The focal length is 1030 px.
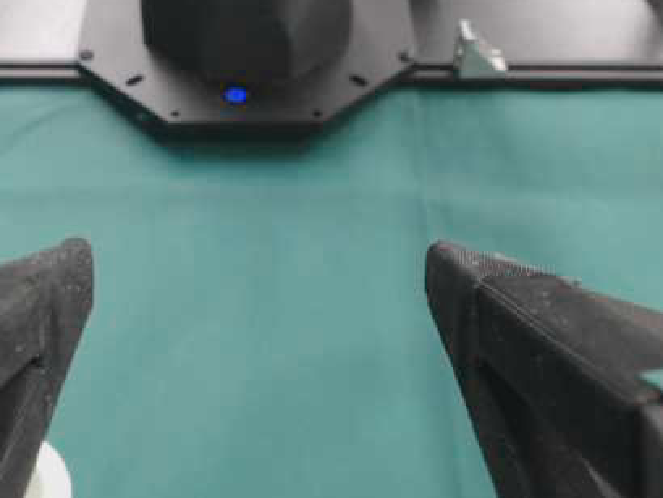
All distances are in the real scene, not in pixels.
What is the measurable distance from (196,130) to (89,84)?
3.24 inches

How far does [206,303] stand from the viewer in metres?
0.50

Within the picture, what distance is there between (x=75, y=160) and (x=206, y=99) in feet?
0.27

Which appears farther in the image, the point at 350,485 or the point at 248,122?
the point at 248,122

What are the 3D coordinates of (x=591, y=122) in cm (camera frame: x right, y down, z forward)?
(15.1, -7.4, 60.9)

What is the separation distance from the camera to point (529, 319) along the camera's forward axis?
12.7 centimetres

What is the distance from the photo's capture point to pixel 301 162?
1.876 feet

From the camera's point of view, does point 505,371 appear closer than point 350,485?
Yes

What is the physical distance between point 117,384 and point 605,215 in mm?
272

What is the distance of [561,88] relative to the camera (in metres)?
0.63

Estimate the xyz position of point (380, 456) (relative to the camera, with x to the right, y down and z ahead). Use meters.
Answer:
(0.021, 0.089, 0.444)

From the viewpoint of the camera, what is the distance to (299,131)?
0.58 m

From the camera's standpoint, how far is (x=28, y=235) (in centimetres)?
52.1

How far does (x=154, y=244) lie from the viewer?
52.1cm

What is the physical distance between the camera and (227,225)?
0.53 metres

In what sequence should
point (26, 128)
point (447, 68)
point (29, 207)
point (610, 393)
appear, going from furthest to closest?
point (447, 68) > point (26, 128) > point (29, 207) > point (610, 393)

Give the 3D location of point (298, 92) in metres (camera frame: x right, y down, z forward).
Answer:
(-0.019, -0.089, 0.582)

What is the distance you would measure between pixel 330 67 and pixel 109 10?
0.485 ft

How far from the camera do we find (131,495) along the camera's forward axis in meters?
0.42

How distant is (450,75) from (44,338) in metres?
0.51

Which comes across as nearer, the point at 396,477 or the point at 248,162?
the point at 396,477

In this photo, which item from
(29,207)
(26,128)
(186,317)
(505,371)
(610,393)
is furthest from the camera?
(26,128)

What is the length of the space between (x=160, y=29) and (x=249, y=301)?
0.19 meters
